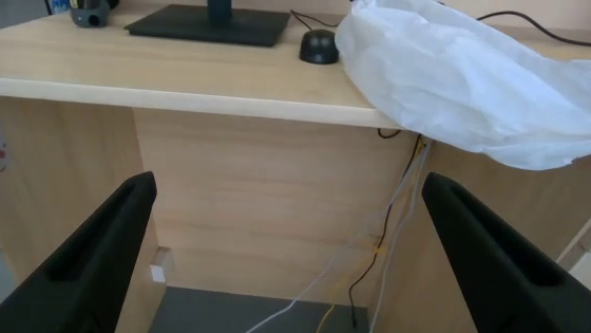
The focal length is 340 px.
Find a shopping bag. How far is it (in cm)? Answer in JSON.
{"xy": [468, 73], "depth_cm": 25.7}
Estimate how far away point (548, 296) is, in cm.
7.7
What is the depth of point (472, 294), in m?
0.101
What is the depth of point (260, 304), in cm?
118.4
